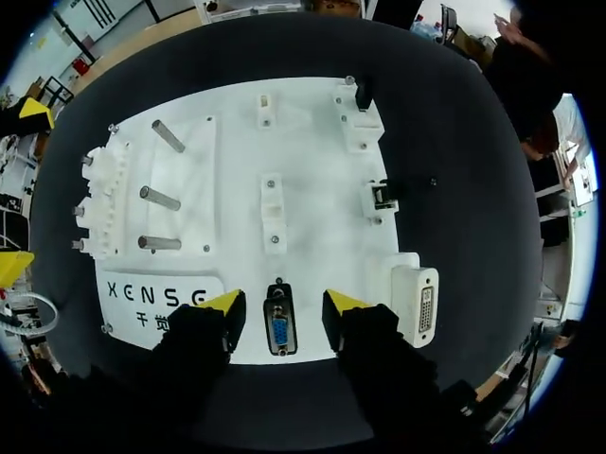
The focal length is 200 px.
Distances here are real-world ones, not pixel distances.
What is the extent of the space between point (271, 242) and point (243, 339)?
78 millimetres

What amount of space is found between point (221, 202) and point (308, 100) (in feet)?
0.39

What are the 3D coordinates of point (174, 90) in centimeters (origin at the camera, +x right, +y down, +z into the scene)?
(-13.7, -15.3, 16.7)

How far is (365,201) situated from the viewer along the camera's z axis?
138mm

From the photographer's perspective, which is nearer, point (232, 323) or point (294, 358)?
point (232, 323)

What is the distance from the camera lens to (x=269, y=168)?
0.486 feet

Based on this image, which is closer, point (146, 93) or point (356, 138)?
point (356, 138)

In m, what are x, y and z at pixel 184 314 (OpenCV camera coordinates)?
(-0.050, 0.044, 0.077)

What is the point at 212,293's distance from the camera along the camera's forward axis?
13.4 centimetres

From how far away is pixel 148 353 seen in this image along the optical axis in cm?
12.4

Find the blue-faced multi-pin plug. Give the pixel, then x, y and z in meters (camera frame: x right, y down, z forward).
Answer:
(279, 333), at (-0.006, 0.057, 0.091)

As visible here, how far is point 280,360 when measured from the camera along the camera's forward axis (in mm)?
128

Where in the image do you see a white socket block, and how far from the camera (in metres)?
(425, 307), 0.077 metres

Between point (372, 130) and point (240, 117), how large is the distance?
0.11 meters

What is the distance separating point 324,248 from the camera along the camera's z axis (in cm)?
13.9

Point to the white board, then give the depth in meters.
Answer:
(311,152), 0.150 meters

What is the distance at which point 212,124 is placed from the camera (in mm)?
150

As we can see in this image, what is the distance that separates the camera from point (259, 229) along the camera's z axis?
0.464 feet

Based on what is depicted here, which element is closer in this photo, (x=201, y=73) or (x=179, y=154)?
(x=179, y=154)

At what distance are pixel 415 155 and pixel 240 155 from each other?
157 mm
